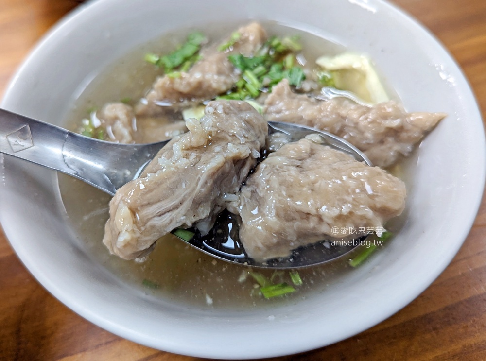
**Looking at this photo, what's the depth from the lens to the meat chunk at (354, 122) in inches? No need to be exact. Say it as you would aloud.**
five inches

